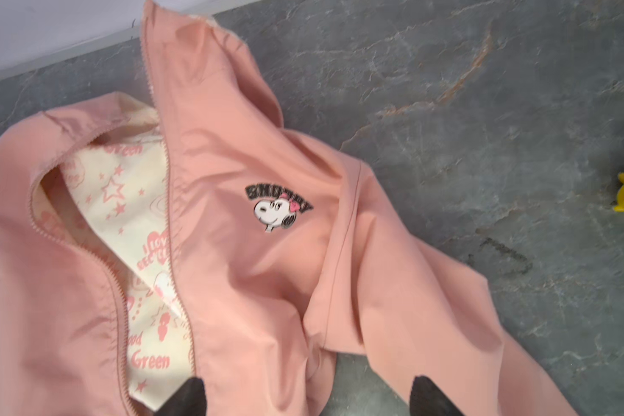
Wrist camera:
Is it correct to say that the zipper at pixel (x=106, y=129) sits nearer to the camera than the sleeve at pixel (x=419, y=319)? No
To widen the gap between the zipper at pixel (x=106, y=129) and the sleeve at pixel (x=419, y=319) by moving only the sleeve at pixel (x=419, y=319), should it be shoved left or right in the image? Right
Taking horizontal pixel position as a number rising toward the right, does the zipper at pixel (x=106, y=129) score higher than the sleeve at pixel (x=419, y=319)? No
